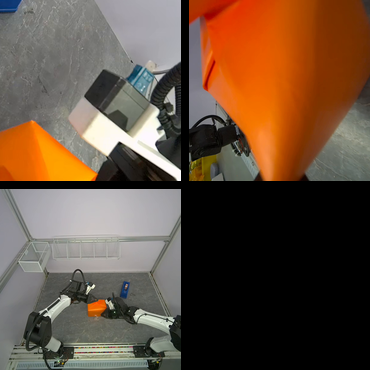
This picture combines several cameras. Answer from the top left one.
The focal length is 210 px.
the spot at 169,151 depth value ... 19.7 centimetres.
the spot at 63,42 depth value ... 44.1 centimetres.
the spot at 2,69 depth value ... 30.3 centimetres.
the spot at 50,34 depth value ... 41.6 centimetres.
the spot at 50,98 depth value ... 36.2 centimetres.
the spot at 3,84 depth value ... 29.6 centimetres.
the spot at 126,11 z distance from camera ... 64.1 centimetres.
